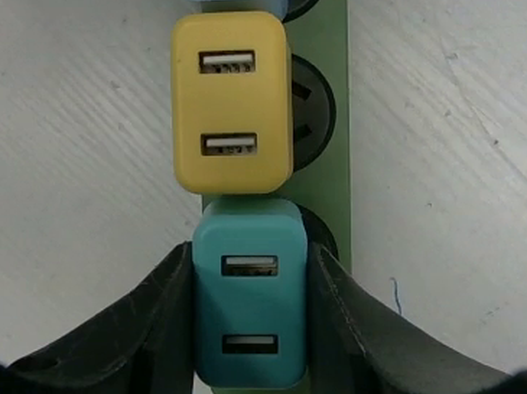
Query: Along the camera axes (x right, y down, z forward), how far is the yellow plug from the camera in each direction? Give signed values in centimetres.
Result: (-0.6, -2.9, 12.5)
